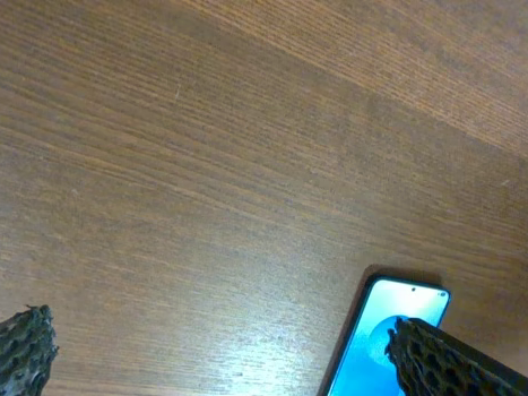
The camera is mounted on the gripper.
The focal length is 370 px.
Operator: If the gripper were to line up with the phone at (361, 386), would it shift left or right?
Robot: From what I can see, right.
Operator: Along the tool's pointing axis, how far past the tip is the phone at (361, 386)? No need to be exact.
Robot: Looks like 13 cm.
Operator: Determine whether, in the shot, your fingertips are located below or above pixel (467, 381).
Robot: In the shot, the fingertips are above pixel (467, 381).
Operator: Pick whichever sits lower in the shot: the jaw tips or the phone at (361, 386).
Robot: The phone at (361, 386) is lower in the shot.
